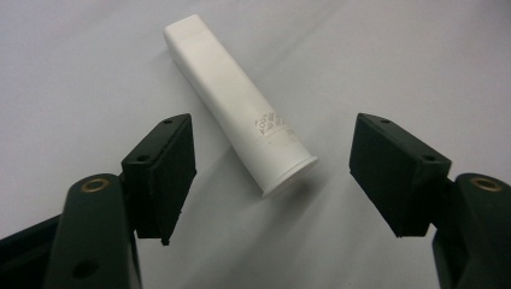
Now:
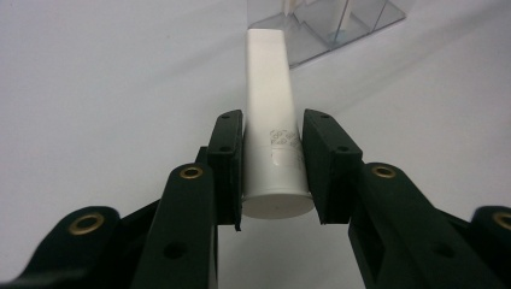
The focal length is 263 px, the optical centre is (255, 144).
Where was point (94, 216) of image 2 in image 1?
on the gripper
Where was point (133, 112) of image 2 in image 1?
[40, 84]
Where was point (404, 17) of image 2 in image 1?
out of view
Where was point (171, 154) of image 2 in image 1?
[111, 128]
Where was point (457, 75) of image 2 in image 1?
out of view
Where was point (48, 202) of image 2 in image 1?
out of view
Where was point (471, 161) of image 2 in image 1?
[444, 71]
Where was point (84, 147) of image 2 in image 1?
out of view
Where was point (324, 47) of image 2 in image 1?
out of view
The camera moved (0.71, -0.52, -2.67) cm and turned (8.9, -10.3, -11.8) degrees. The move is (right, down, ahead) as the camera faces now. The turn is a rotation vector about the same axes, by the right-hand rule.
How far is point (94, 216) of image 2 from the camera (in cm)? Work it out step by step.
In image 1: it moves with the camera, so can't triangulate
Estimated depth ~ 6.1 cm
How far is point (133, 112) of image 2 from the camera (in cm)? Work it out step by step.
In image 1: (40, 84)
Lens distortion: small
With the camera's turn undone = (40, 84) rotated by (-8.9, 10.3, 11.8) degrees = (124, 98)
Parallax in y = 98 - 112 = -14 px
Pixels from centre = 98 - 144 = -46 px
Depth = (focal length * move down - pixels from centre * move ahead) / parallax = (263 * (-0.52) - (-46) * (-2.67)) / (-14) = (-136.76 - 122.82) / (-14) = -259.58 / (-14) = 18.5 cm
